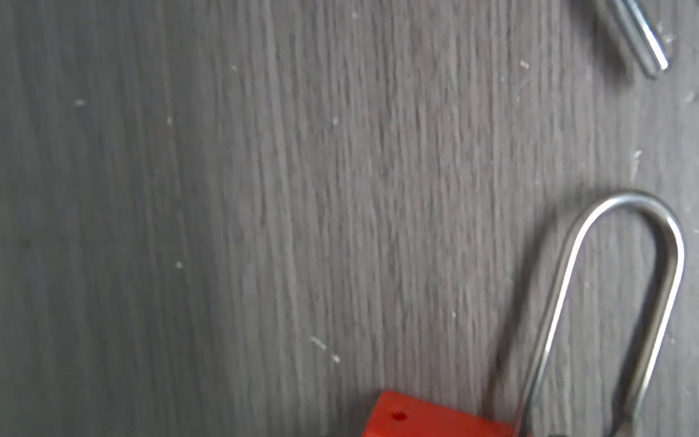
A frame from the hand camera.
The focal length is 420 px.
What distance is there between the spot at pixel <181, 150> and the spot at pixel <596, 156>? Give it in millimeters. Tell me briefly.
About 100 millimeters apart.
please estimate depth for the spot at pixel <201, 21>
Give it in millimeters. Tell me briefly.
Close to 112 millimeters.
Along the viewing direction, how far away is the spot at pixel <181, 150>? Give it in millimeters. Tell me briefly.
116 millimeters from the camera.
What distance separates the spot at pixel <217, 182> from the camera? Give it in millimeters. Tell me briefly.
Somewhere near 114 millimeters.
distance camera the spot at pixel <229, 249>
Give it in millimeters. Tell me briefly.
Around 115 millimeters.
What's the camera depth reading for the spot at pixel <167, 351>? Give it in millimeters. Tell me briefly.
Depth: 123 millimeters.
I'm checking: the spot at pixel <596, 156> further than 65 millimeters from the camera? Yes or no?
yes
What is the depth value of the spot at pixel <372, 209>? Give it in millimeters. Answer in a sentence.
It's 103 millimeters away.
